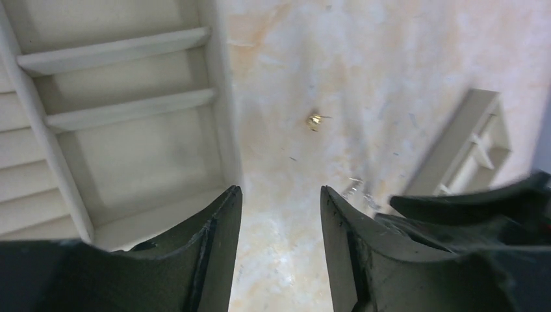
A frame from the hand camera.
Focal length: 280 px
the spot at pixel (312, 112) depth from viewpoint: 21.5 cm.
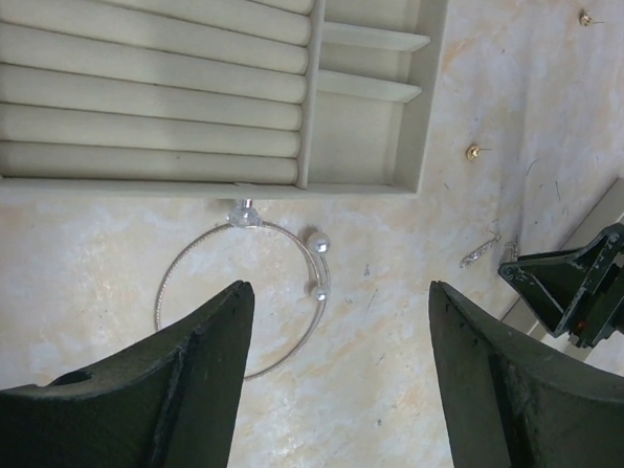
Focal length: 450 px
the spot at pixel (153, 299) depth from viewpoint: 25.5 cm.
